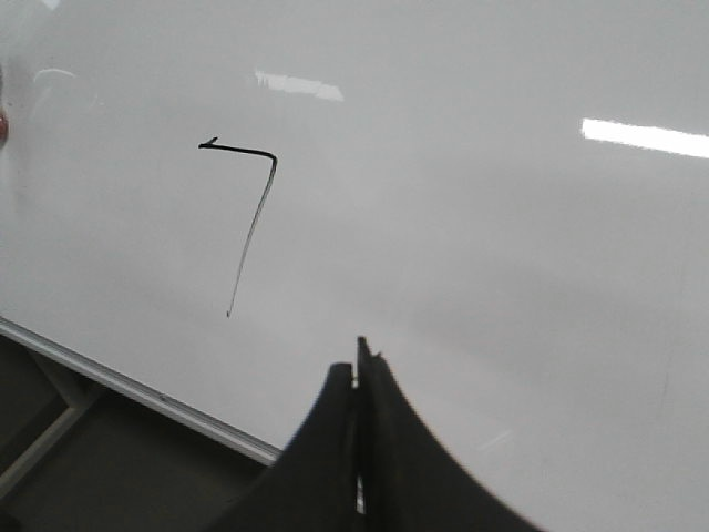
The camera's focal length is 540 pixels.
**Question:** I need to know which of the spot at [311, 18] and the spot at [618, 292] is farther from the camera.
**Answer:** The spot at [311, 18].

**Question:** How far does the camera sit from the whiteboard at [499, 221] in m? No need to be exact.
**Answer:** 0.34 meters.

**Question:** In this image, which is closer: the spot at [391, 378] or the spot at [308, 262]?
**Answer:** The spot at [391, 378].

